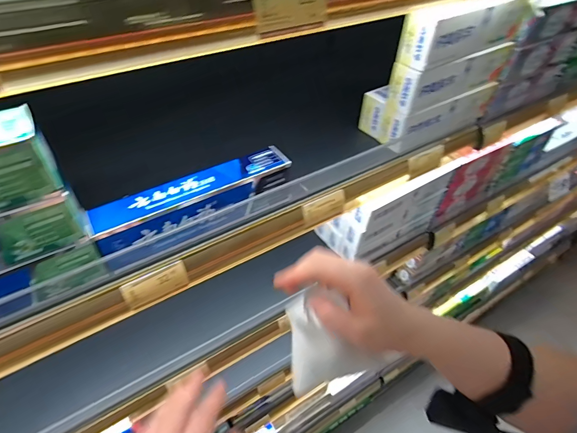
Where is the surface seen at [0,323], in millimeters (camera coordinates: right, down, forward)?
(-264, 98, 319)

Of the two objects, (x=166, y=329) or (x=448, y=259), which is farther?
(x=448, y=259)

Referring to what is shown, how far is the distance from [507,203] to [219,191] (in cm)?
100.3

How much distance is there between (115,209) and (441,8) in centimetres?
39.9

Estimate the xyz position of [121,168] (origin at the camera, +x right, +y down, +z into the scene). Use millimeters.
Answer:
(-338, -98, 710)

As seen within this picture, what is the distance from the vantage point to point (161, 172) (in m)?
0.729

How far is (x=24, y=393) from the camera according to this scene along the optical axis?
1.799 feet

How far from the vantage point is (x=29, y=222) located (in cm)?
27.7

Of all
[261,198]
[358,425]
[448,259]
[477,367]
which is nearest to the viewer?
[477,367]

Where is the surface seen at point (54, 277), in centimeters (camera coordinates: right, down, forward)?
(-21.7, 5.6, 32.4)

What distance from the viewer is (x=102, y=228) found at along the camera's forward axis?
333mm

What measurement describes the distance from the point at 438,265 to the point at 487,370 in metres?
0.727

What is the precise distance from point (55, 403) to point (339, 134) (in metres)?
0.635

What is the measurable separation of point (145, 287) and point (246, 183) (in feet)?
0.509

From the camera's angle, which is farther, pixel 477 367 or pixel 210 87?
pixel 210 87

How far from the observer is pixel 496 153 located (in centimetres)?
80.5

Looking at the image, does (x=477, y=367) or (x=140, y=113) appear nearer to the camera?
(x=477, y=367)

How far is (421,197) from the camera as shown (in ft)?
2.256

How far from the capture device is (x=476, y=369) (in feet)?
1.100

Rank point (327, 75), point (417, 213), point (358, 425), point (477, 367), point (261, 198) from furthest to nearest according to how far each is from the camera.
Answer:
point (358, 425)
point (417, 213)
point (327, 75)
point (261, 198)
point (477, 367)

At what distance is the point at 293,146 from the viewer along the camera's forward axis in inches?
24.33

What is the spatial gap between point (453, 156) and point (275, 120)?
0.349 m

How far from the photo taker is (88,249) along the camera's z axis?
32.7 centimetres
